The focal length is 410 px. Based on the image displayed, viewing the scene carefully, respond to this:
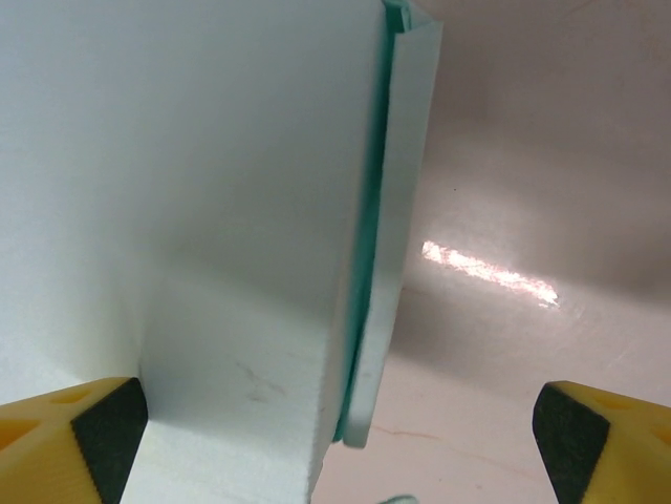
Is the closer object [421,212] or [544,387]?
[544,387]

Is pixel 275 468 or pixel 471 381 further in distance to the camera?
pixel 471 381

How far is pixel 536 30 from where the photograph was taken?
8.9 cm

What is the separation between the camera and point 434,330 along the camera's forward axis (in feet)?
0.436

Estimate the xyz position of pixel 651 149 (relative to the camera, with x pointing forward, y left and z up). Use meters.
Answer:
(0.092, -0.072, 0.023)

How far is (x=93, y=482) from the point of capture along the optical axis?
7.6 centimetres

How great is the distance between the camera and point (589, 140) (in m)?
0.095

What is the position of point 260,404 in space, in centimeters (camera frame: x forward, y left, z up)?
(9.5, 1.7, -3.5)

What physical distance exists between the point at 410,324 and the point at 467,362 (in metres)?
0.022

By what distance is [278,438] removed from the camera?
3.80 inches

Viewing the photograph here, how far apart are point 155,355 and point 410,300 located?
2.96 inches

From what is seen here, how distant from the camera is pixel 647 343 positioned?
11.3 cm

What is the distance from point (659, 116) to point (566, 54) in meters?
0.024

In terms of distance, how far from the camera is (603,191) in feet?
0.325

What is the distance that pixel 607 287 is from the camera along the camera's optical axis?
0.109 m

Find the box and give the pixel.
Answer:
[190,210]

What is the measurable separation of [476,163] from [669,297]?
2.39 inches
